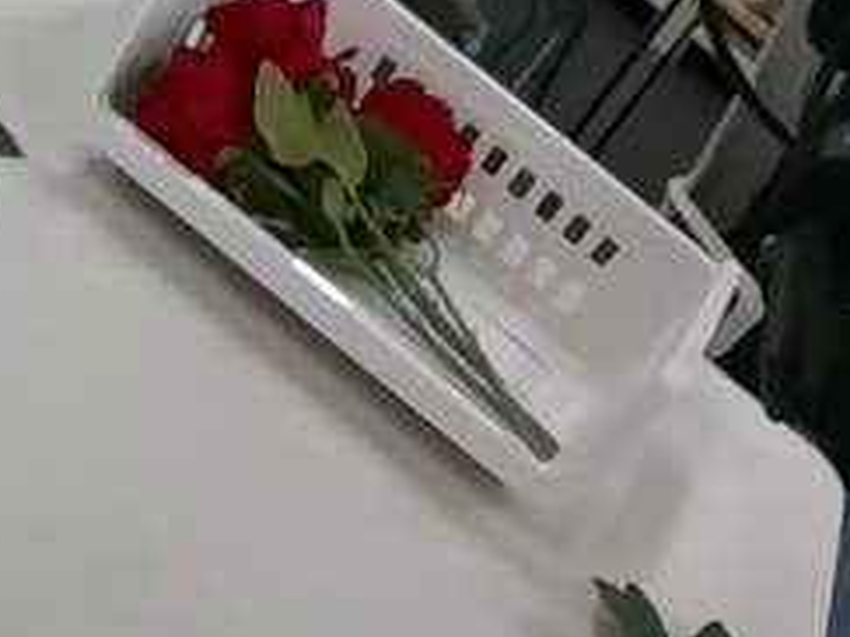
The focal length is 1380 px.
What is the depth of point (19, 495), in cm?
55.2
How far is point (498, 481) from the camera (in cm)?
78.2
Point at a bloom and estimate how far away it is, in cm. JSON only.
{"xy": [418, 113], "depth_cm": 92.6}
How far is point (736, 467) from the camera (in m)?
1.00
